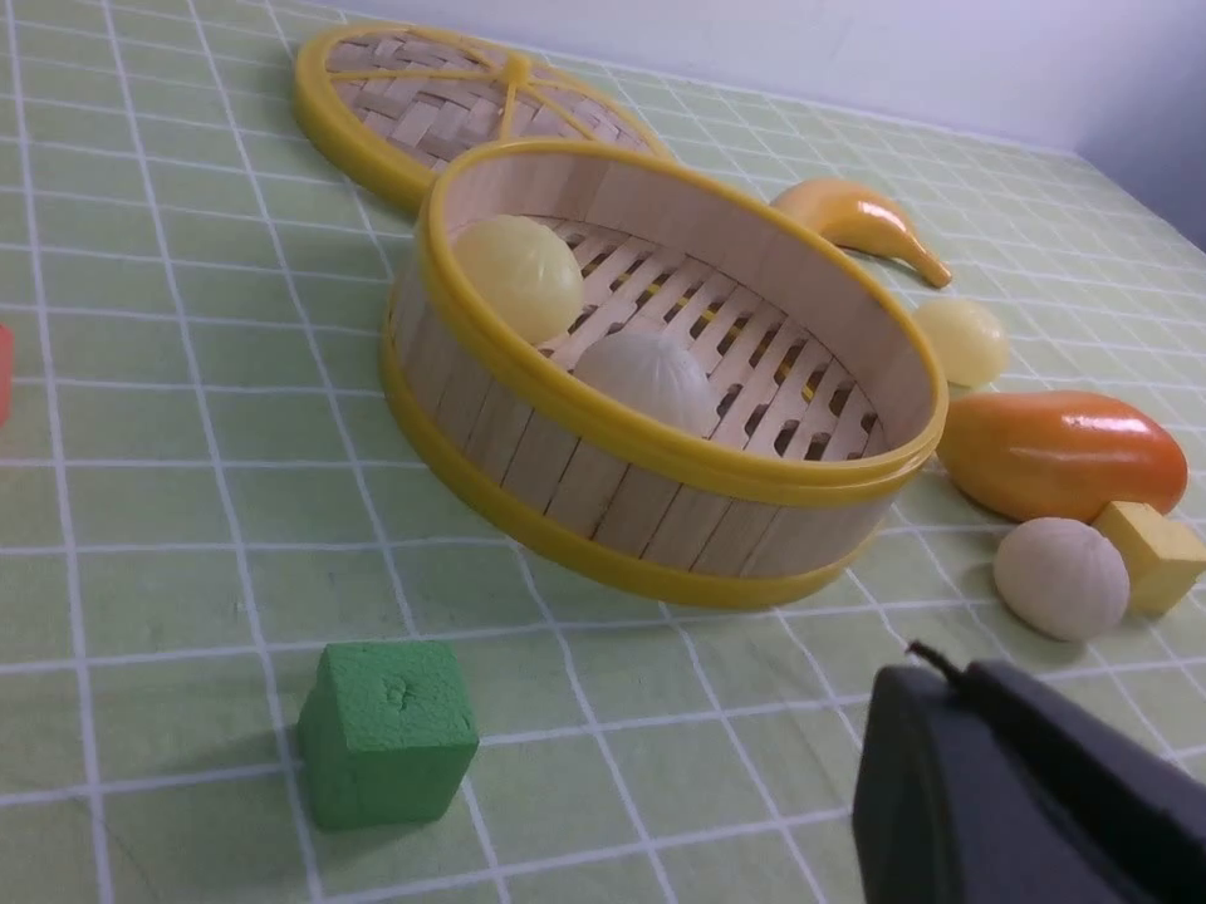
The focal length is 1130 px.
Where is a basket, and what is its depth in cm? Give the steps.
Position in the image: (724, 519)
Endpoints: (413, 259), (893, 499)
Apparent size = √((893 − 413)² + (499 − 259)²) = 537 px
Actual size ≈ 18.9 cm
Distance = focal length × actual size ÷ apparent size = 1130 × 18.9 ÷ 537 = 39.8 cm
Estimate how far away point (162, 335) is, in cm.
41.2
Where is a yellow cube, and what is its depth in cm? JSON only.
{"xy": [1158, 544], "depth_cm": 47.9}
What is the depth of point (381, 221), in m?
0.533
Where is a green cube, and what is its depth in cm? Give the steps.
Position in the image: (388, 738)
Endpoints: (380, 643), (395, 822)
Apparent size = √((395 − 380)² + (822 − 643)²) = 180 px
Actual size ≈ 4.5 cm
Distance = focal length × actual size ÷ apparent size = 1130 × 4.5 ÷ 180 = 28.2 cm
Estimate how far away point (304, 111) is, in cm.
56.4
